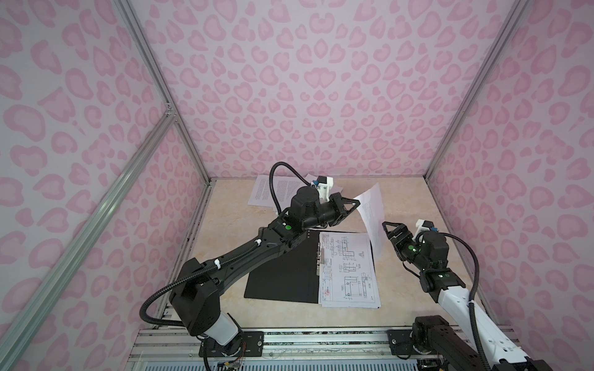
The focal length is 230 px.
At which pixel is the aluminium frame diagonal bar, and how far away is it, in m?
(169, 117), 0.906 m
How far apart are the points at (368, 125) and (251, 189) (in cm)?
64.9
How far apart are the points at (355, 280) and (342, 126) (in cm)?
65.8
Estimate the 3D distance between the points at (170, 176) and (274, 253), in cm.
68.5
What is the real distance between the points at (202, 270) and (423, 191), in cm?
109.7
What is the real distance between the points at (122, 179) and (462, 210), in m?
1.28
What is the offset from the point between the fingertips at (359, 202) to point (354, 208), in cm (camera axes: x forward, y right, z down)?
-2.3, -2.0, 1.7
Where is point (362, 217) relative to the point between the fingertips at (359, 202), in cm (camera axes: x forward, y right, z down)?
-0.6, 0.9, 4.5
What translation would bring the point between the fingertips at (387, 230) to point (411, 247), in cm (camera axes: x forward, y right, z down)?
-11.9, 2.9, 3.5
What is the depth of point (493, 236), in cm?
85.7
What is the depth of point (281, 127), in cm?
104.9
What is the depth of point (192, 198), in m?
1.16
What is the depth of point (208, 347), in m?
0.74
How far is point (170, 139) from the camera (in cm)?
96.9
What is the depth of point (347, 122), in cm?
102.8
